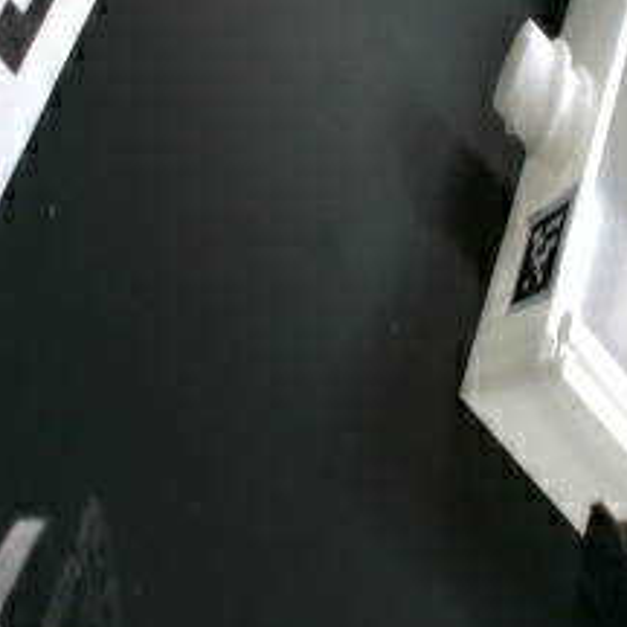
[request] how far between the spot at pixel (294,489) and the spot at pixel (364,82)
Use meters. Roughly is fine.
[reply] approx. 0.09 m
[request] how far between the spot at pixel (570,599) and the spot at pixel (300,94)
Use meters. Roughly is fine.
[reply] approx. 0.15 m
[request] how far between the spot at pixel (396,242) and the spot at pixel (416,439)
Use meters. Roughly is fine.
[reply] approx. 0.04 m
